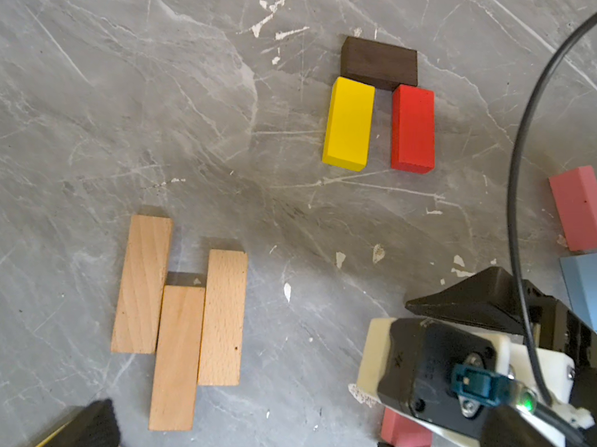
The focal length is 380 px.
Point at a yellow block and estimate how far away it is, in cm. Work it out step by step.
Location: (353, 96)
Edges: (343, 167), (356, 82)
Size in pixels = sqrt((356 - 343)^2 + (167 - 82)^2) = 86 px
Physical size: about 6.3 cm
Depth = focal length * physical size / size in pixels = 380 * 6.3 / 86 = 27.8 cm
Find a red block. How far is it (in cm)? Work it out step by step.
Location: (413, 100)
Edges: (412, 86), (412, 171)
Size in pixels = 171 - 86 = 85 px
Physical size: about 6.4 cm
Depth = focal length * physical size / size in pixels = 380 * 6.4 / 85 = 28.6 cm
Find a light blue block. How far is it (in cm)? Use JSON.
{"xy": [584, 269], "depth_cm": 29.8}
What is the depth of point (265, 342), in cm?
25.0
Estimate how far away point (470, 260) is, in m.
0.294
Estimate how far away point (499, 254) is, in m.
0.301
